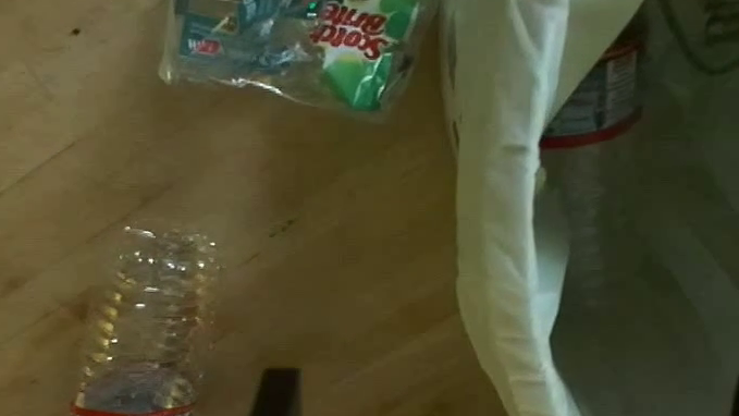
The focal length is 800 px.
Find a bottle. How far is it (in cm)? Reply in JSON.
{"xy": [150, 316], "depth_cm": 47.3}
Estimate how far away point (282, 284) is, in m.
0.472
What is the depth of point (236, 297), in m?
0.474
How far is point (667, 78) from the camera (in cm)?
42.8
